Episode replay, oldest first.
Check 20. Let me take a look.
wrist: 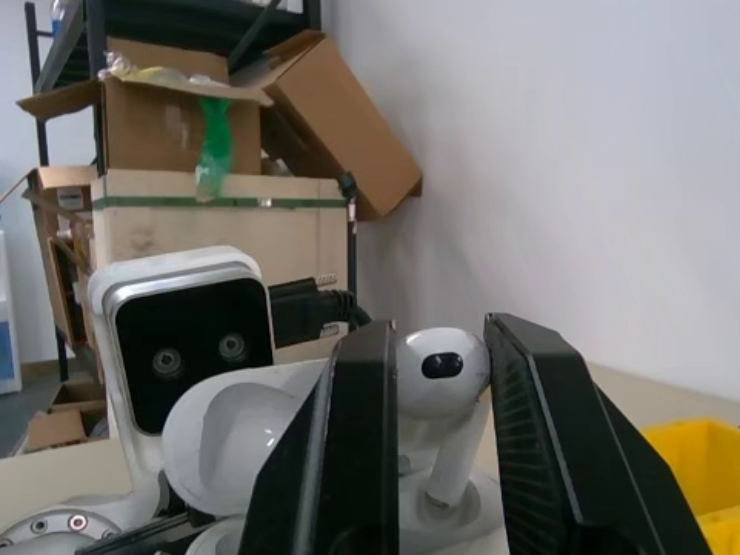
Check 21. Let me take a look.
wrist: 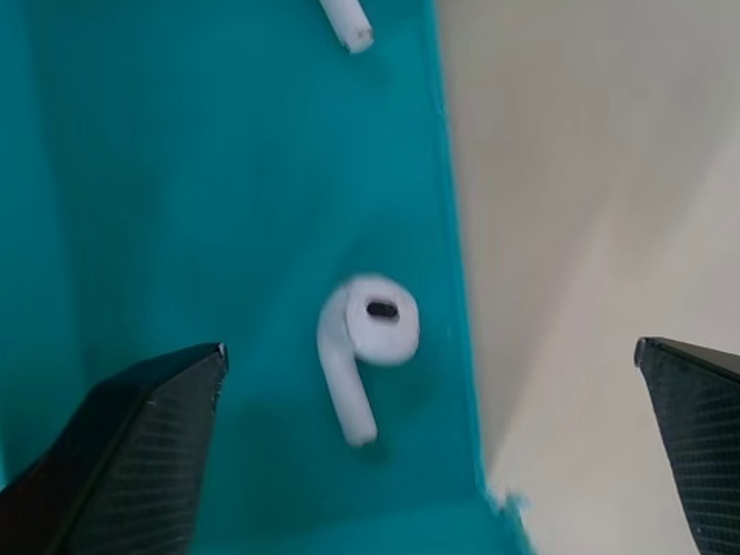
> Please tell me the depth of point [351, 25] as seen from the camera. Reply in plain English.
Maybe 134 mm.
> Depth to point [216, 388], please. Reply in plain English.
It's about 95 mm away.
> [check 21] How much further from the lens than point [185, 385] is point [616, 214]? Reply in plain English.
About 67 mm further away.
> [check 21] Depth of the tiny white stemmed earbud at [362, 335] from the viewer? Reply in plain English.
127 mm, roughly.
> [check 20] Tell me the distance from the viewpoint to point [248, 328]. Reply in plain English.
That's 173 mm.
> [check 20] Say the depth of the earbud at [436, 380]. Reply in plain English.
Depth: 92 mm.
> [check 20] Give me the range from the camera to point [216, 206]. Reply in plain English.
Around 1063 mm.
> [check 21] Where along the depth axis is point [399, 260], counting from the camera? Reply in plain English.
Depth: 143 mm.
